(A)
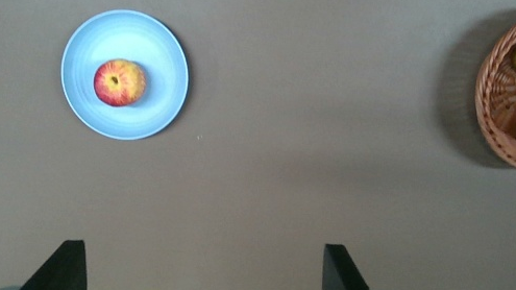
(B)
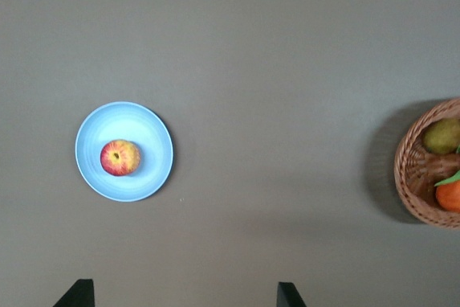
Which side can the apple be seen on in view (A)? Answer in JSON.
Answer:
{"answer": "left"}
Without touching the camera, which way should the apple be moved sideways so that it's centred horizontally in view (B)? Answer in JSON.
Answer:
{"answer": "right"}
